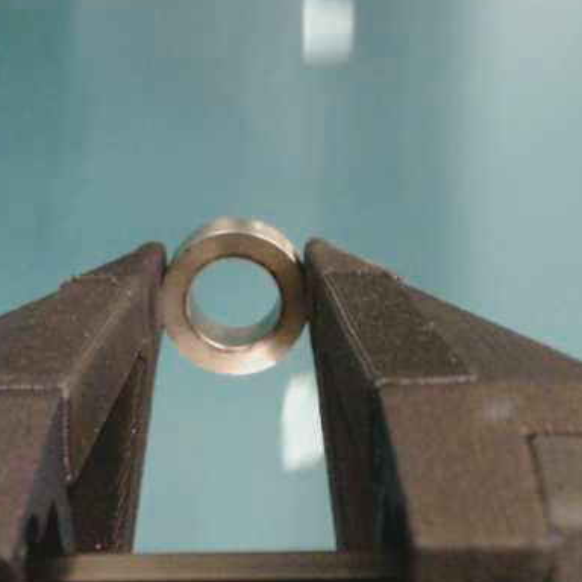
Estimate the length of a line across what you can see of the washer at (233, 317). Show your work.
Actual size ≈ 2.6 cm
Edge pixels: (233, 219), (233, 375)
Size in pixels = 375 - 219 = 156 px
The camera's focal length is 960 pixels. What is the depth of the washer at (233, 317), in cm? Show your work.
Distance from the camera = focal length · actual size / size in pixels = 960 · 2.6 / 156 = 16.0 cm
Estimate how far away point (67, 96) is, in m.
0.227
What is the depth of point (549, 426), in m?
0.078
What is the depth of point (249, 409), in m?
0.222
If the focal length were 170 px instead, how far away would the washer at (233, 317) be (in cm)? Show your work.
Distance from the camera = focal length · actual size / size in pixels = 170 · 2.6 / 156 = 2.8 cm
